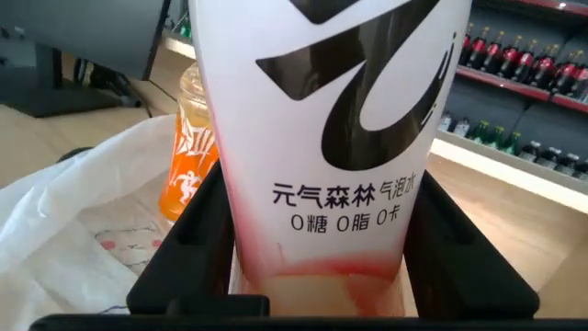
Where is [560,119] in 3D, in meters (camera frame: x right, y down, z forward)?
(1.291, -0.218, 1.434)

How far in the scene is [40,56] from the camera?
606mm

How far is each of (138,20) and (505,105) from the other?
1.70 meters

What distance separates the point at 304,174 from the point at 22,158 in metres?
0.49

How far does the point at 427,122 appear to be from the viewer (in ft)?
0.21

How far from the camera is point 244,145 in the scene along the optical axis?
0.209 ft

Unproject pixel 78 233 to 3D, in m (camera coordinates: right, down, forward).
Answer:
(-0.204, 0.066, 0.290)

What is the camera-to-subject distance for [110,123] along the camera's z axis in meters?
0.59

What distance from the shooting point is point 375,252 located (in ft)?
0.26

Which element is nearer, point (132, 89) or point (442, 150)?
point (442, 150)

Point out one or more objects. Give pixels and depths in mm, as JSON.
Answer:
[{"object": "white-labelled bottle", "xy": [332, 138], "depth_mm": 59}, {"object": "orange bottle", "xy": [188, 157], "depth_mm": 316}, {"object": "bag", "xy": [74, 221], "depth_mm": 291}]

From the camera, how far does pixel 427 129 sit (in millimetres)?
65

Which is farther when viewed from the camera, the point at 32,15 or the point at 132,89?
the point at 132,89

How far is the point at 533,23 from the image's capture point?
1.41 metres

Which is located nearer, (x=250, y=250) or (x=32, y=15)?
(x=250, y=250)

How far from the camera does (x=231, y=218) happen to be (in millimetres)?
93

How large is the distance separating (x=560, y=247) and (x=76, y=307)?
1.904ft

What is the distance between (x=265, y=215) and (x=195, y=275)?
0.069 ft
